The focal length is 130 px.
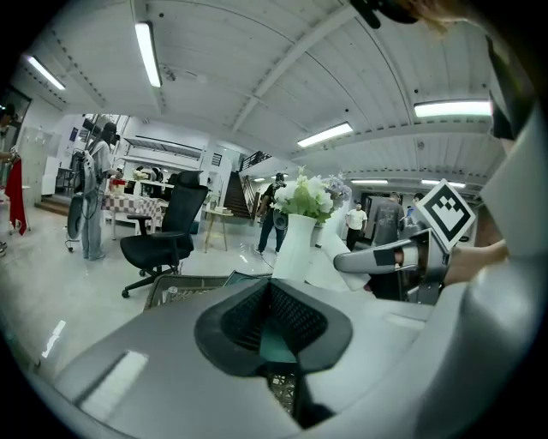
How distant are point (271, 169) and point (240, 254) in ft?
13.349

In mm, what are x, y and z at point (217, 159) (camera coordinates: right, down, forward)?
(-2271, -2442, 4962)

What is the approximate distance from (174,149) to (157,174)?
2.226 ft

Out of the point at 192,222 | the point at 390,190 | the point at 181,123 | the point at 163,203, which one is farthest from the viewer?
the point at 390,190

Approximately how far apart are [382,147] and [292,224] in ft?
11.388

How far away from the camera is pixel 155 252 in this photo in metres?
0.724

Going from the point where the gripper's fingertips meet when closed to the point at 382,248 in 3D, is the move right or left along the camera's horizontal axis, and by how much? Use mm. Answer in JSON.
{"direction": "right", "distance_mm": 117}

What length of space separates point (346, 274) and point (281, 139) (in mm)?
3739

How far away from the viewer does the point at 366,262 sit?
12.5 cm

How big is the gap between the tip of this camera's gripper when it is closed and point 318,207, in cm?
22.6

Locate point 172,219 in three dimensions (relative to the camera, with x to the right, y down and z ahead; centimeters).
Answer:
(-91.1, 1.2, 103.1)

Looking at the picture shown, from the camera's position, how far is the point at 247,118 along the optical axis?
249.4 centimetres

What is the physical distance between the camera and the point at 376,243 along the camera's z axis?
65.87 inches

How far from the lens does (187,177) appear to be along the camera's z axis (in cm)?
107.7

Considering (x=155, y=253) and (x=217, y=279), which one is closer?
(x=217, y=279)

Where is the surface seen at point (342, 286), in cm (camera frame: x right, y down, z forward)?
(113.0, 108.6, 174.0)

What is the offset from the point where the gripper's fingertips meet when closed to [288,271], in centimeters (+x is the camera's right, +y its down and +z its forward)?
(3.6, 7.8, 19.2)

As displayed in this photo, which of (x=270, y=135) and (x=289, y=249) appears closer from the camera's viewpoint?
(x=289, y=249)

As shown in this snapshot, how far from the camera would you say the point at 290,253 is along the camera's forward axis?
307 millimetres

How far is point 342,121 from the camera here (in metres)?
1.914

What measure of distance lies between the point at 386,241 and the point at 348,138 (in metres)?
2.187

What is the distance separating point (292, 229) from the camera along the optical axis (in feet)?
1.047

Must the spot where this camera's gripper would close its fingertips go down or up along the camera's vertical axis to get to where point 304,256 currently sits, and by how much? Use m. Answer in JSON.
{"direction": "down", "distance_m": 0.046}

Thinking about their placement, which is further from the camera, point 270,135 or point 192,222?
point 270,135

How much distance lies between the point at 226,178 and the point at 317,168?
11.600ft

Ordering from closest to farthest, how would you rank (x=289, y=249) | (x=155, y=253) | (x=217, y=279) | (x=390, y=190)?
(x=289, y=249)
(x=217, y=279)
(x=155, y=253)
(x=390, y=190)

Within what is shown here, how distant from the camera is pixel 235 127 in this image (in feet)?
8.838
